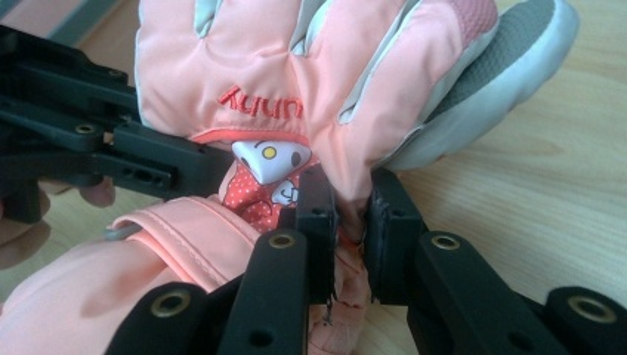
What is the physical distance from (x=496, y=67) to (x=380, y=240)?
51mm

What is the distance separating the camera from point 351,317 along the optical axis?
0.120 meters

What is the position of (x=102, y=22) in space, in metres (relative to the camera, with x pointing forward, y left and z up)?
(0.251, 0.165, 0.121)

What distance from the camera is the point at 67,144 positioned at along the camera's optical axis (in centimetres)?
10.7

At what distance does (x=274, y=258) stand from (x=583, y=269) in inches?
5.52

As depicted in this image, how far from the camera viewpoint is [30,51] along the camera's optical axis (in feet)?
0.407

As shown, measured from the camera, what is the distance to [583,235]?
138 mm

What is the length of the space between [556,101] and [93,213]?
328 mm

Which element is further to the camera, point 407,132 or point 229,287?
point 407,132

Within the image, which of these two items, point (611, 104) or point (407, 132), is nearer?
point (407, 132)

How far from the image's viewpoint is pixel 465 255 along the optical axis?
66 millimetres

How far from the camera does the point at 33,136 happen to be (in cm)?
10.7

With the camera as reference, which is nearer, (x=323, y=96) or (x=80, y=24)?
(x=323, y=96)

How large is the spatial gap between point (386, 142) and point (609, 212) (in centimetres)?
12.4

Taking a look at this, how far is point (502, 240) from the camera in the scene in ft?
0.486

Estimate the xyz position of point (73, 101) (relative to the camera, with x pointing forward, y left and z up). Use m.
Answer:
(0.117, 0.088, 0.028)

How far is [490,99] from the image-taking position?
8.0 centimetres

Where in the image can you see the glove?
[296, 82]
